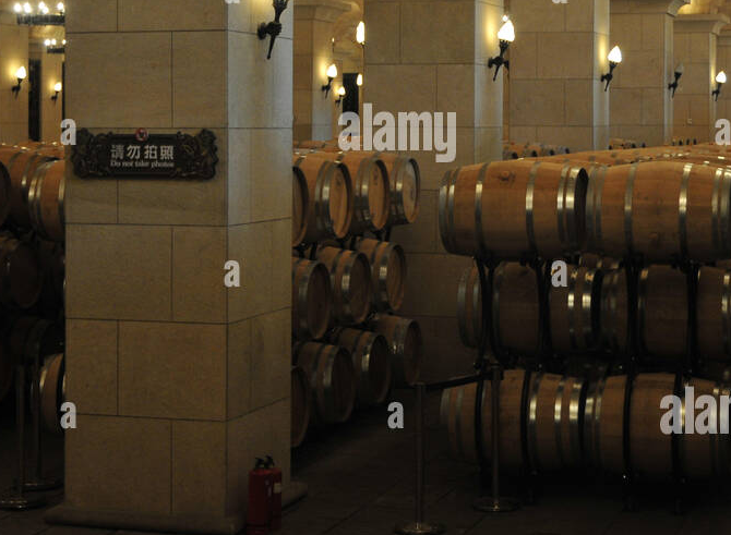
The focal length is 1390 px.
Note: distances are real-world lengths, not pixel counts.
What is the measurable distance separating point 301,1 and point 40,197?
17003mm

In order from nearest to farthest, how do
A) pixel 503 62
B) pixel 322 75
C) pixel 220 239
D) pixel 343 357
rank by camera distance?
1. pixel 220 239
2. pixel 343 357
3. pixel 503 62
4. pixel 322 75

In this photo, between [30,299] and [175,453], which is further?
[30,299]

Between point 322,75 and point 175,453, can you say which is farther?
point 322,75

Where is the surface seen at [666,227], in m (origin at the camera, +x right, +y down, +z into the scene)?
(1.71, -0.23, 7.84)

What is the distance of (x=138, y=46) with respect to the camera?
25.2ft

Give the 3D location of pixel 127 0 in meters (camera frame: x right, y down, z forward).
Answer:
(-1.33, -1.49, 7.68)

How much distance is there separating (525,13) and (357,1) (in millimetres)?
18663

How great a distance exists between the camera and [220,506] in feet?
25.1

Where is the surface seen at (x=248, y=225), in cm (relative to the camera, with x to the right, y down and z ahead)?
(-66, -24, 781)

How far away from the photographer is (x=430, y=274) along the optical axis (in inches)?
471

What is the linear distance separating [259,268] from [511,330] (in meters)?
1.62

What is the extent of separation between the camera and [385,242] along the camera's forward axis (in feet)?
36.4

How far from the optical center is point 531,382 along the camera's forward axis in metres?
8.33

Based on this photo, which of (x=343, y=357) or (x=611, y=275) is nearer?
(x=611, y=275)

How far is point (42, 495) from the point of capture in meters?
8.38

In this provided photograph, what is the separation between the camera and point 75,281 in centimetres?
790

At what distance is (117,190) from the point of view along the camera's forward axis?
25.6 ft

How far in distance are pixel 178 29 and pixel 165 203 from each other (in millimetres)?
958

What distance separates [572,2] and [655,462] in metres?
10.2

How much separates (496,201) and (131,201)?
2171mm

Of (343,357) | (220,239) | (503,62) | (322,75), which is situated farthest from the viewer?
(322,75)

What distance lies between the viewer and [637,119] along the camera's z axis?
2247cm
